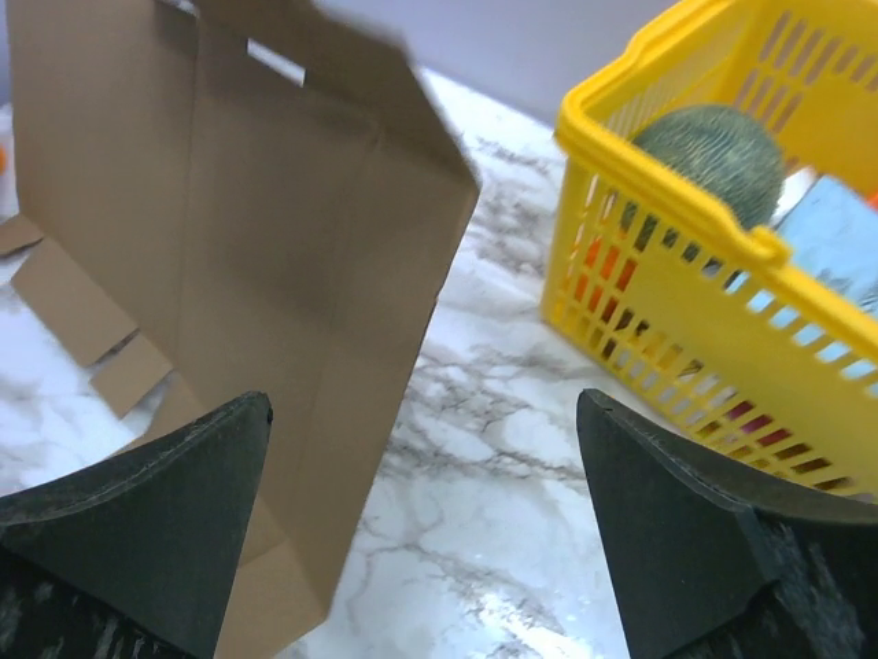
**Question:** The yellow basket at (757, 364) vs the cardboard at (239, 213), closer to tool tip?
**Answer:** The cardboard.

